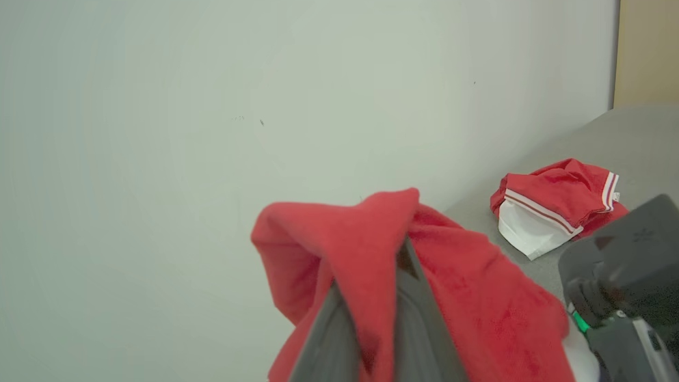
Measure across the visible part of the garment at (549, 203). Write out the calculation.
Actual span ≈ 19.3 cm
Edges: (499, 226), (616, 174)
Span in the image = √((616 − 499)² + (226 − 174)²) = 128 px
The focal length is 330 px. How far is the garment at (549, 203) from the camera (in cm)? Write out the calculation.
Distance from the camera = focal length × actual span / span in the image = 330 × 19.3 / 128 = 49.8 cm
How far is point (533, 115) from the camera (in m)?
1.065
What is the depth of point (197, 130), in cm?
50.9
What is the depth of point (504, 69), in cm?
92.2
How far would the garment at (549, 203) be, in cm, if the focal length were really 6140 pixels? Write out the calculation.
Distance from the camera = focal length × actual span / span in the image = 6140 × 19.3 / 128 = 925.8 cm
